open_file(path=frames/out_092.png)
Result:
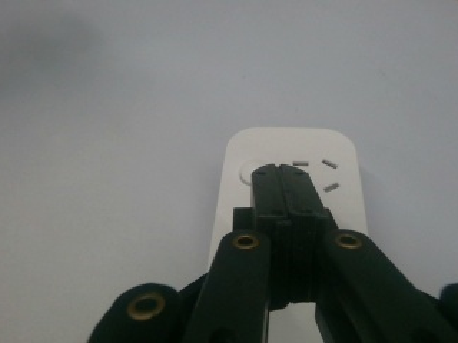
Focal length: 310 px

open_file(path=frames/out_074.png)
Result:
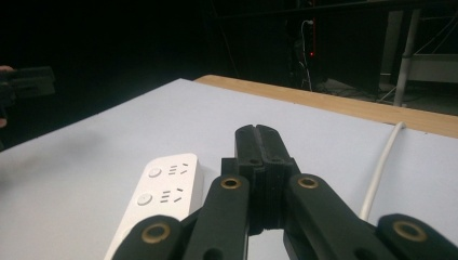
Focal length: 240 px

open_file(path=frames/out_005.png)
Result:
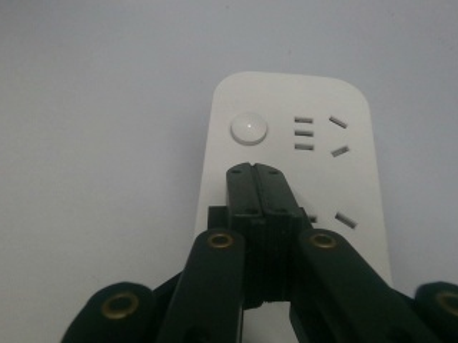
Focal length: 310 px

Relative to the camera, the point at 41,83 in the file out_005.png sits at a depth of 7.1 in.
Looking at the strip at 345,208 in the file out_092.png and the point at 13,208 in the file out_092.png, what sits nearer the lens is the strip at 345,208 in the file out_092.png.
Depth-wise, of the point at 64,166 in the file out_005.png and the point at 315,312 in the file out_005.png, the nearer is the point at 315,312 in the file out_005.png.
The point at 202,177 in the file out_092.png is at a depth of 7.9 in.
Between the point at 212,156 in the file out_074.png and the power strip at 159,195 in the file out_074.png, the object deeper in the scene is the point at 212,156 in the file out_074.png.
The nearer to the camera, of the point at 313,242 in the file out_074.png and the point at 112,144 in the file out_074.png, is the point at 313,242 in the file out_074.png.
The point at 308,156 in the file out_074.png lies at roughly 12.1 in from the camera.
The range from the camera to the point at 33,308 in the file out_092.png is 6.5 in.
